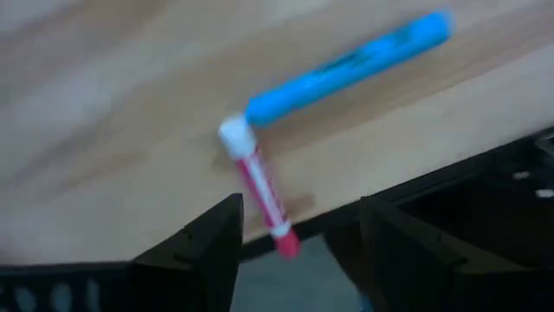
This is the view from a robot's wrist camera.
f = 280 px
I need to know whether the pink marker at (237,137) is less than 4 centimetres from the hand's fingertips. Yes or no?
=> no
